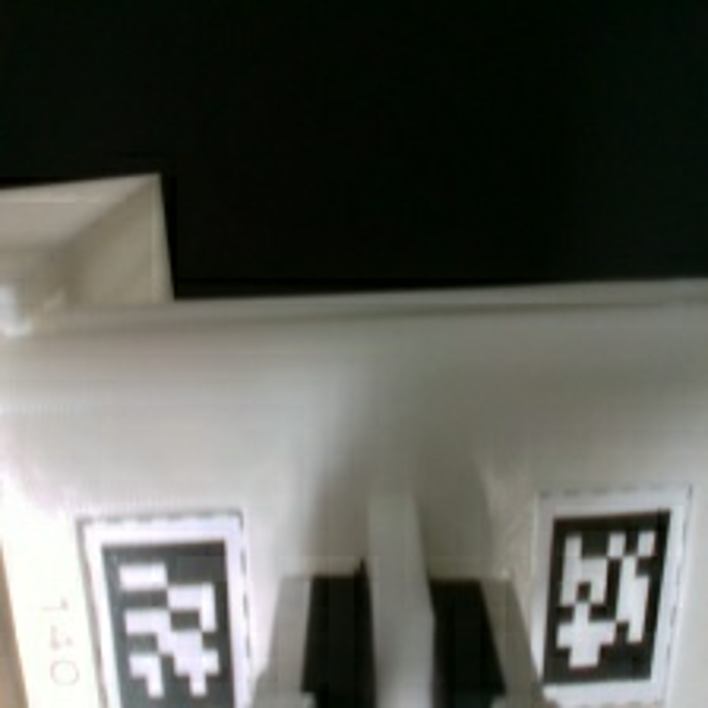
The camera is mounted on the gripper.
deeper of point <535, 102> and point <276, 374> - Point <535, 102>
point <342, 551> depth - 8.3 cm
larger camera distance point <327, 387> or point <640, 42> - Point <640, 42>
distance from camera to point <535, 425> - 8.0 cm
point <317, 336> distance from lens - 7.6 cm
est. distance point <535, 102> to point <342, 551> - 8.3 cm
